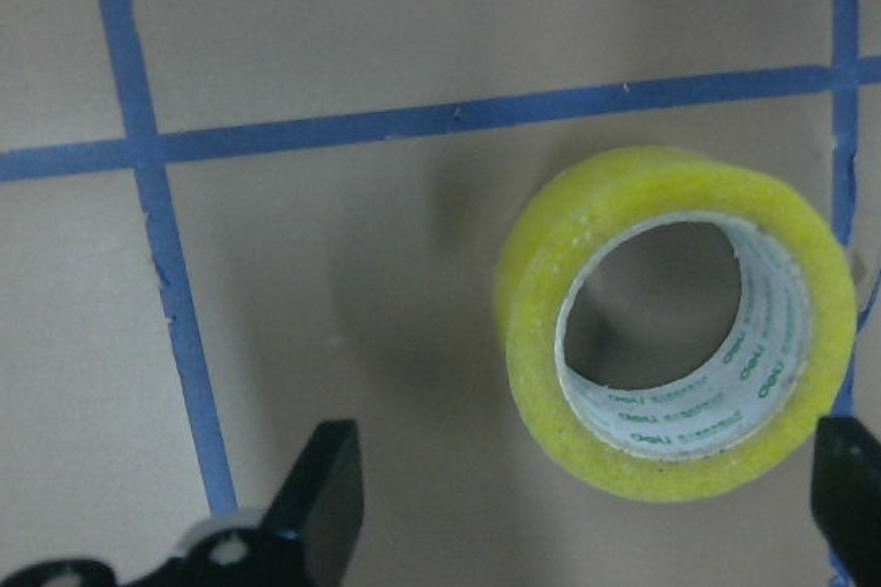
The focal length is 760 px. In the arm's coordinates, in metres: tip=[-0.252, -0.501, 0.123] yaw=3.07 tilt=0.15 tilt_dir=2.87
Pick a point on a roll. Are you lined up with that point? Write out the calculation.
Roll: at (684, 439)
Where the gripper would land: (542, 341)
Offset right in the image: about 0.047 m
Offset up in the image: about -0.040 m
Image right, in the arm's axes = (cos(yaw), sin(yaw)) = (cos(3.07), sin(3.07)) = (-0.997, 0.072)
Image up, in the arm's axes = (-sin(yaw), cos(yaw)) = (-0.072, -0.997)
Move = offset right * image right + offset up * image up = 0.047 * (-0.997, 0.072) + (-0.040) * (-0.072, -0.997) = (-0.044, 0.043) m
New position = tip + move = (-0.252, -0.501) + (-0.044, 0.043) = (-0.296, -0.458) m
Distance to move = sqrt((-0.044)^2 + 0.043^2) = 0.062 m
Lined up (within 0.02 m)? 0.062 >= 0.02, so no
